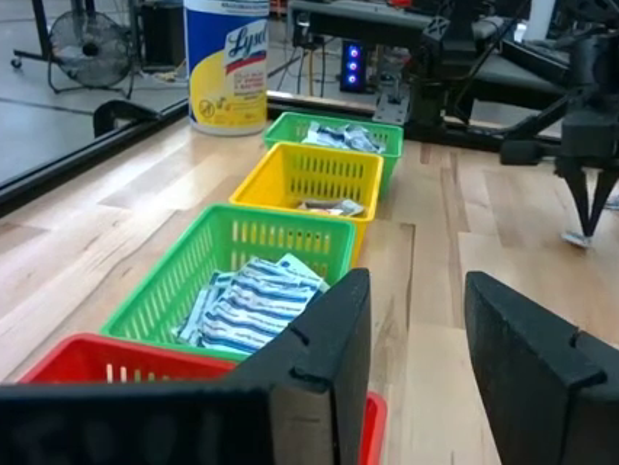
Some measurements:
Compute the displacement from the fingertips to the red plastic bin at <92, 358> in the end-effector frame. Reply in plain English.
Roughly 15.1 cm to the left, 9.2 cm down and 9.3 cm forward.
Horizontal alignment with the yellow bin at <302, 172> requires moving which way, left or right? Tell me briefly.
I'm going with left.
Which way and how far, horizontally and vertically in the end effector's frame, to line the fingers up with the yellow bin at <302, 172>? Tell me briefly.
It's 9.4 cm to the left and 8.3 cm down.
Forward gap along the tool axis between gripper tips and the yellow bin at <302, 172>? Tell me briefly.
40.0 cm along the approach axis.
